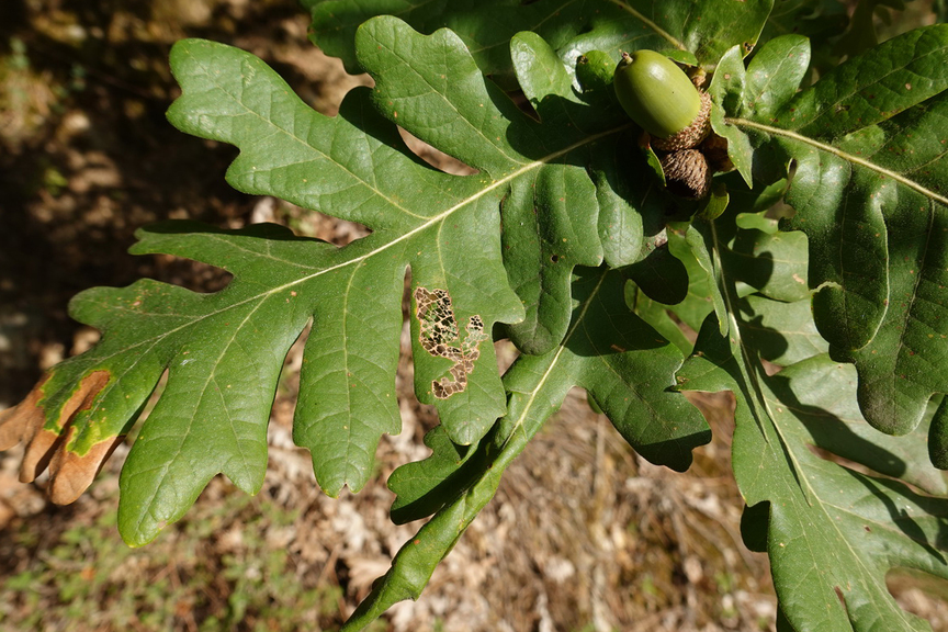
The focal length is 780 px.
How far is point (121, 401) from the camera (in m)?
0.149
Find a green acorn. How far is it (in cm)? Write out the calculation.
Position in the image: (662, 100)
Opposite edges: (622, 53), (699, 142)
Apparent size = √((699 − 622)² + (142 − 53)²) = 118 px
Real size ≈ 2.1 cm
Depth = focal length × real size ÷ apparent size = 780 × 2.1 ÷ 118 = 13.9 cm
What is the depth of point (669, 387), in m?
0.161
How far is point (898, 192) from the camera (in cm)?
14.3
